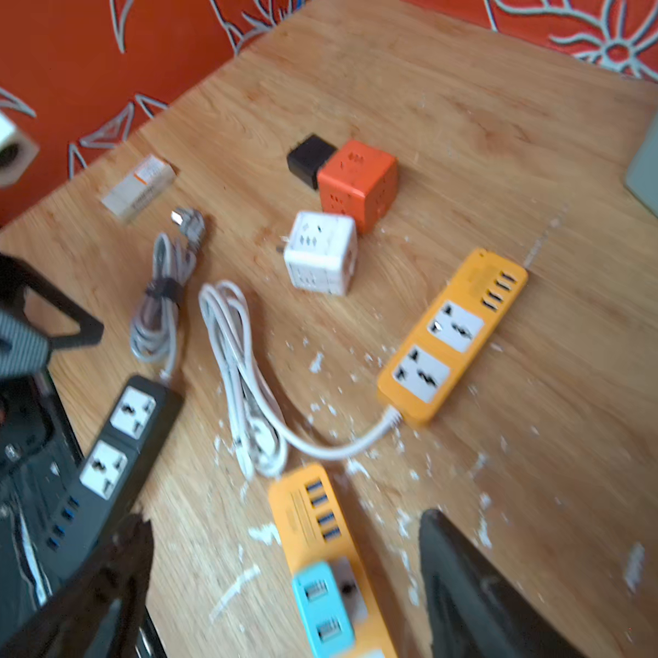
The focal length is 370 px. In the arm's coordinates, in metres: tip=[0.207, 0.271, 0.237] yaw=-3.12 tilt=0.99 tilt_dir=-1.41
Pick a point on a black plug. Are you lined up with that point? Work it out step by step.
Black plug: pixel (105, 487)
Spot straight below the gripper: (343, 540)
Error right in the picture: about -0.200 m
Error up in the picture: about 0.036 m
Picture right, in the arm's axes = (cos(yaw), sin(yaw)) = (cos(-3.12), sin(-3.12)) = (-1.000, -0.022)
Picture up, in the arm's axes = (-sin(yaw), cos(yaw)) = (0.022, -1.000)
Move = error right * picture right + error up * picture up = -0.200 * (-1.000, -0.022) + 0.036 * (0.022, -1.000) = (0.201, -0.032) m
Target = tip + move = (0.207, 0.271) + (0.201, -0.032) = (0.408, 0.239) m
Length of the move = sqrt(0.201^2 + (-0.032)^2) = 0.204 m
Lined up (within 0.02 m)? 0.204 >= 0.02, so no
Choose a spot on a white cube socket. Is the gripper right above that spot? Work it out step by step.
White cube socket: pixel (321, 248)
Spot straight below the gripper: (343, 540)
Error right in the picture: about -0.002 m
Error up in the picture: about 0.224 m
Picture right, in the arm's axes = (cos(yaw), sin(yaw)) = (cos(-3.12), sin(-3.12)) = (-1.000, -0.022)
Picture up, in the arm's axes = (-sin(yaw), cos(yaw)) = (0.022, -1.000)
Move = error right * picture right + error up * picture up = -0.002 * (-1.000, -0.022) + 0.224 * (0.022, -1.000) = (0.007, -0.224) m
Target = tip + move = (0.207, 0.271) + (0.007, -0.224) = (0.214, 0.047) m
Length of the move = sqrt(0.007^2 + (-0.224)^2) = 0.224 m
Lined up (within 0.02 m)? 0.224 >= 0.02, so no
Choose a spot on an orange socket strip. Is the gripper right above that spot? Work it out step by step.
Orange socket strip: pixel (449, 336)
Spot straight below the gripper: (343, 540)
Error right in the picture: about 0.099 m
Error up in the picture: about 0.141 m
Picture right, in the arm's axes = (cos(yaw), sin(yaw)) = (cos(-3.12), sin(-3.12)) = (-1.000, -0.022)
Picture up, in the arm's axes = (-sin(yaw), cos(yaw)) = (0.022, -1.000)
Move = error right * picture right + error up * picture up = 0.099 * (-1.000, -0.022) + 0.141 * (0.022, -1.000) = (-0.096, -0.143) m
Target = tip + move = (0.207, 0.271) + (-0.096, -0.143) = (0.111, 0.128) m
Length of the move = sqrt((-0.096)^2 + (-0.143)^2) = 0.172 m
Lined up (within 0.02 m)? 0.172 >= 0.02, so no
